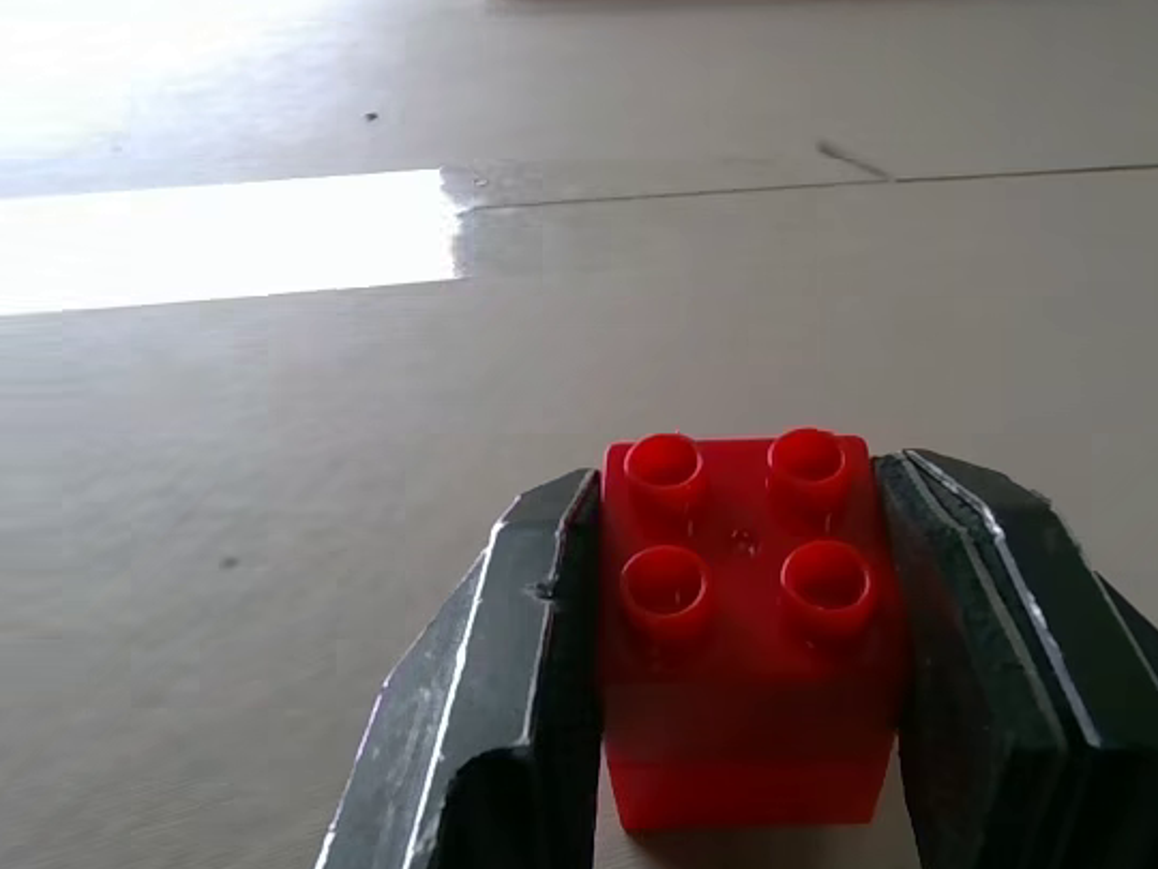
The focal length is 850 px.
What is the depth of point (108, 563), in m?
0.130
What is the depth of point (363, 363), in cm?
16.8
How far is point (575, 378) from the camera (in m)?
0.161
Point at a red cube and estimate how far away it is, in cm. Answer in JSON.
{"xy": [743, 625], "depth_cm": 7.8}
